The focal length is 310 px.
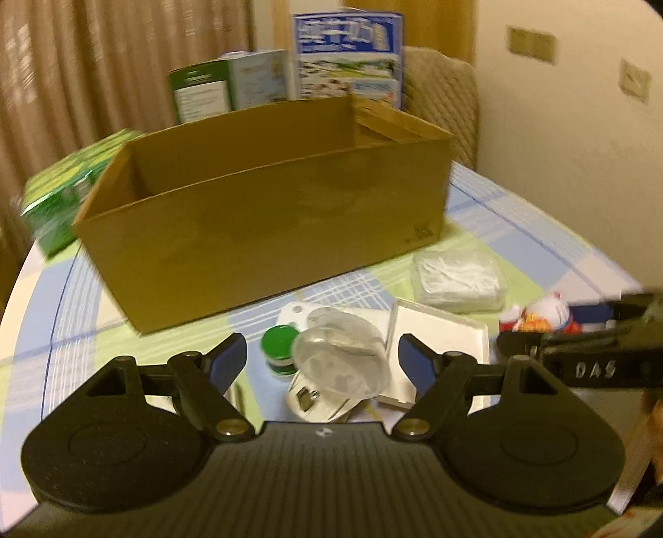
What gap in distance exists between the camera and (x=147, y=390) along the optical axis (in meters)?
0.083

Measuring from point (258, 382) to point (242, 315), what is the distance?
72mm

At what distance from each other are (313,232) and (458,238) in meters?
0.190

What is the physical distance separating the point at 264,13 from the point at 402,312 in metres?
1.261

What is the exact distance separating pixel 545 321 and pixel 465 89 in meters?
0.852

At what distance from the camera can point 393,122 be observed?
335 mm

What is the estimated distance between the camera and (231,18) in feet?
3.378

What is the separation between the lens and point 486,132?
873mm

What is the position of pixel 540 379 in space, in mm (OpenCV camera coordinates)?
(66, 35, 72)

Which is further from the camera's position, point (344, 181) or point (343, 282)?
point (343, 282)

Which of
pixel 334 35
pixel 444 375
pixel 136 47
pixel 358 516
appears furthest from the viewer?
pixel 136 47

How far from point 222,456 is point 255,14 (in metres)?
1.484

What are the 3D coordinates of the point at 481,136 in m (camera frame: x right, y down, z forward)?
(0.540, -0.437, 0.897)

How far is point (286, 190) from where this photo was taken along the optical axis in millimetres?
220

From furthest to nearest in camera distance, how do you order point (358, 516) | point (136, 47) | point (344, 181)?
point (136, 47), point (344, 181), point (358, 516)

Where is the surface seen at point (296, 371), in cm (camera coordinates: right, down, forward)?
(-2.0, 7.7, 21.4)

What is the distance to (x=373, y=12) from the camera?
0.454 meters

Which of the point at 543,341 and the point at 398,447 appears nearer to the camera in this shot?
the point at 398,447

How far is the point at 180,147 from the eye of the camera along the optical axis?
1.147ft

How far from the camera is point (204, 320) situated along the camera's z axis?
267 mm

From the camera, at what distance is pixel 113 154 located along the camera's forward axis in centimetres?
39.7

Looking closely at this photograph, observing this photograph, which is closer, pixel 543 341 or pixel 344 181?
pixel 543 341

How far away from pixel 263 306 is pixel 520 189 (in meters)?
0.940
